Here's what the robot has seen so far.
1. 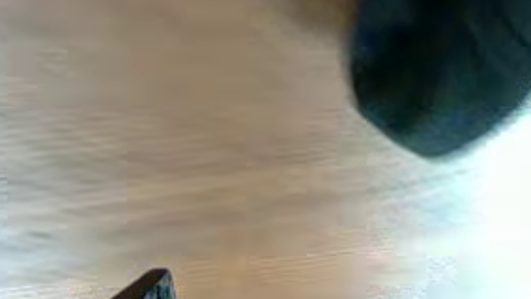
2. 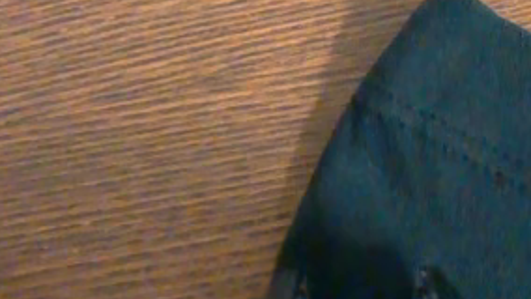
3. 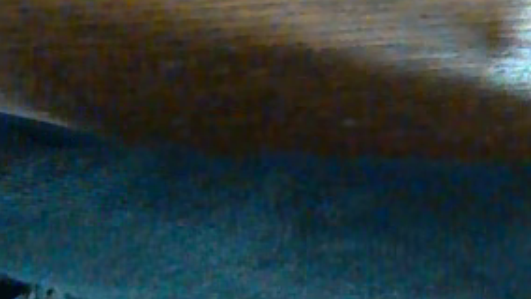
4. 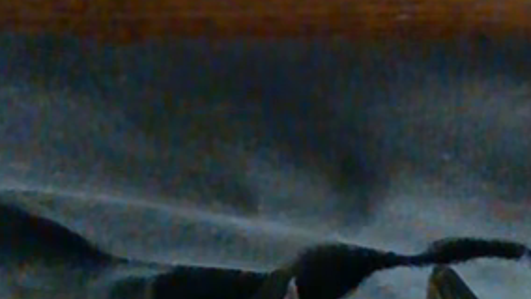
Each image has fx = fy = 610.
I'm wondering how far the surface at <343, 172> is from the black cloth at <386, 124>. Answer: around 1.3 centimeters
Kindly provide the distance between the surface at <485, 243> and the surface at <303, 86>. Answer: around 5.3 centimeters
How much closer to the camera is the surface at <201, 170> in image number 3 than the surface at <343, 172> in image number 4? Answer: 2.3 centimeters
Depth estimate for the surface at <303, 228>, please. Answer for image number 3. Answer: around 10.1 centimeters
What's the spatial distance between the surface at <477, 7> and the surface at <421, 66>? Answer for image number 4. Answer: around 1.7 centimeters
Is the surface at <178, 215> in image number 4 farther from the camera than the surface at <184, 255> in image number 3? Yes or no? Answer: yes
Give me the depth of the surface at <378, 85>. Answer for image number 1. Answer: around 15.6 centimeters
